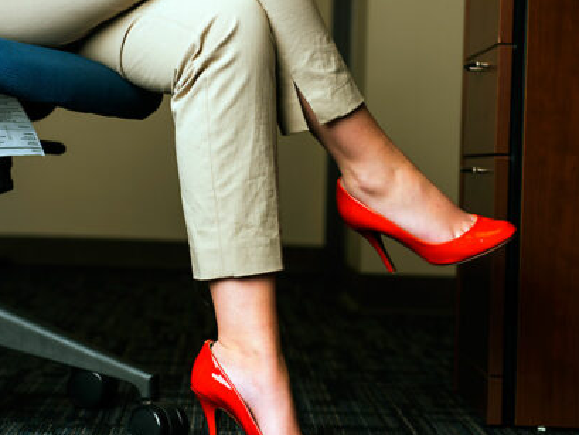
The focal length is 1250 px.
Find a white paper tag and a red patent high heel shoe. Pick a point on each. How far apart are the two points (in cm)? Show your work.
White paper tag: pixel (3, 122), depth ≈ 157.9 cm
Red patent high heel shoe: pixel (428, 251), depth ≈ 166.6 cm
Difference in the image plane ≈ 57.2 cm
Depth difference = 166.6 − 157.9 = 8.7 cm
Straight-line distance = √(difference in the image plane² + depth difference²) = √(57.2² + 8.7²) = 57.9 cm
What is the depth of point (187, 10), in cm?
155.9
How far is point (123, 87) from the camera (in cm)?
166.8
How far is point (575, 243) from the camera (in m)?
1.852
